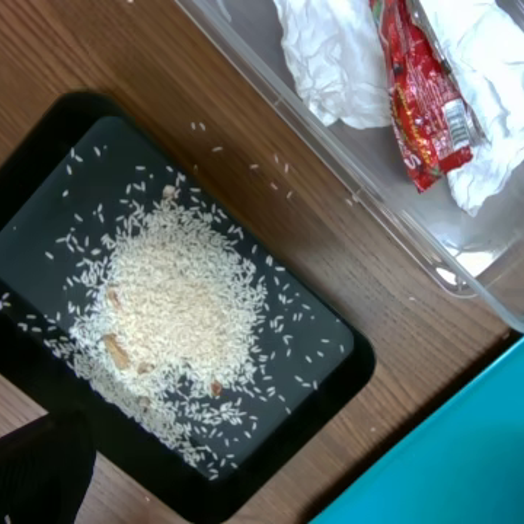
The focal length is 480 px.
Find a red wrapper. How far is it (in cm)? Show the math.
Position in the image: (433, 124)
Opposite edges: (392, 97), (450, 79)
Size in pixels = sqrt((450 - 392)^2 + (97 - 79)^2) = 61 px
Real size ≈ 4.0 cm
Distance from the camera = focal length * real size / size in pixels = 480 * 4.0 / 61 = 31.5 cm
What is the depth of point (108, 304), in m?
0.349
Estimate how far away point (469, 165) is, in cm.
33.5
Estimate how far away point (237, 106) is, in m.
0.336
